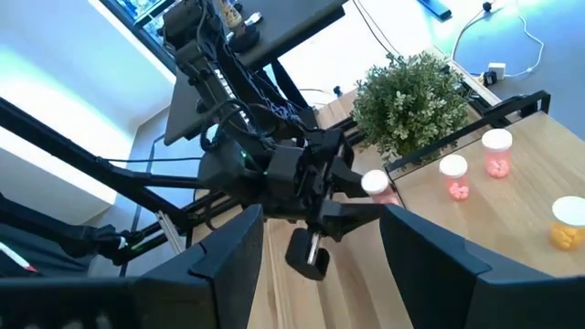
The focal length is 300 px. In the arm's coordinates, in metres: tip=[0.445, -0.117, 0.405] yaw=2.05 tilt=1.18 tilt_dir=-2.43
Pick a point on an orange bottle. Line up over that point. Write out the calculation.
Orange bottle: pixel (566, 222)
Spot straight below the gripper: below the picture
Error right in the picture ≈ 0.128 m
Error up in the picture ≈ 0.068 m
Picture right, in the arm's axes = (cos(yaw), sin(yaw)) = (cos(2.05), sin(2.05)) = (-0.461, 0.887)
Picture up, in the arm's axes = (-sin(yaw), cos(yaw)) = (-0.887, -0.461)
Move = error right × picture right + error up × picture up = 0.128 × (-0.461, 0.887) + 0.068 × (-0.887, -0.461) = (-0.119, 0.082) m
New position = tip + move = (0.445, -0.117) + (-0.119, 0.082) = (0.326, -0.035) m
Length of the move = √((-0.119)² + 0.082²) = 0.145 m
Already lined up (within 0.02 m)? 0.145 ≥ 0.02, so no
